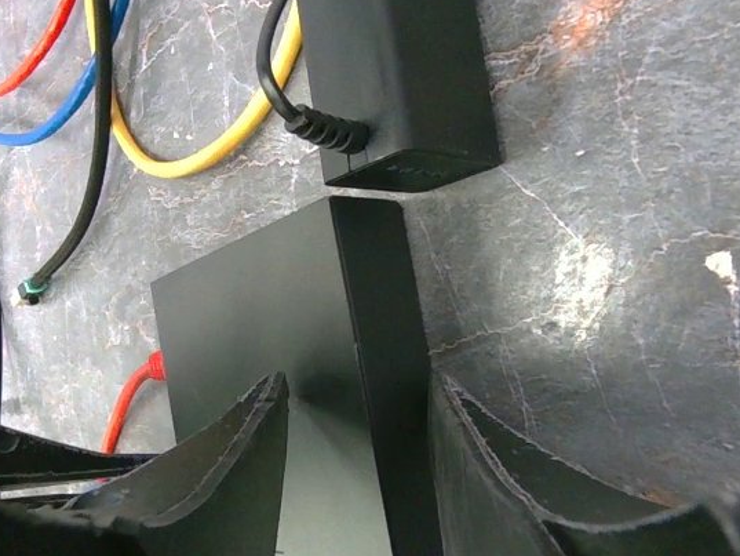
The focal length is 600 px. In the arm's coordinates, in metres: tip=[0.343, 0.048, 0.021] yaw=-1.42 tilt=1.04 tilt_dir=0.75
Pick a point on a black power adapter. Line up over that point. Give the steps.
Black power adapter: at (393, 32)
Going straight down, the gripper lands at: (359, 385)
Gap right in the image: about 0.027 m
Gap up in the image: about 0.075 m
Image right, in the arm's axes = (cos(yaw), sin(yaw)) = (cos(-1.42), sin(-1.42)) = (0.150, -0.989)
Image up, in the arm's axes = (-sin(yaw), cos(yaw)) = (0.989, 0.150)
Move = gap right * image right + gap up * image up = 0.027 * (0.150, -0.989) + 0.075 * (0.989, 0.150) = (0.078, -0.015) m
Target = tip + move = (0.343, 0.048) + (0.078, -0.015) = (0.421, 0.033) m
Length of the move = sqrt(0.078^2 + (-0.015)^2) = 0.079 m
Lined up before the move (within 0.02 m)? 0.079 >= 0.02, so no
